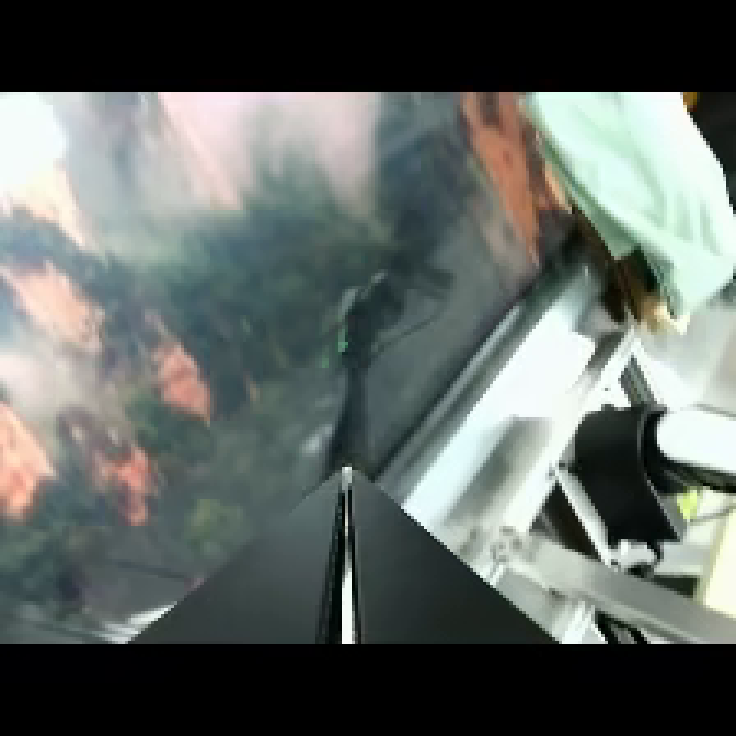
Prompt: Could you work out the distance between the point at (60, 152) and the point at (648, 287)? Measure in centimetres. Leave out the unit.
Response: 68.6

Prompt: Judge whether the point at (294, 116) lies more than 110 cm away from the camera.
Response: no

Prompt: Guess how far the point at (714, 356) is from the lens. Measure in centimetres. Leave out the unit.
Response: 111.1

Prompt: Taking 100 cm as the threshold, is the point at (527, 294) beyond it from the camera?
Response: no

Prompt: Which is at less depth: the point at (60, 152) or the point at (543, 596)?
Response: point at (60, 152)

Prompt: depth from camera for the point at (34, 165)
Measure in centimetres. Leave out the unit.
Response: 48.7

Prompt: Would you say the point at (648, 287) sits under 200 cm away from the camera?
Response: yes

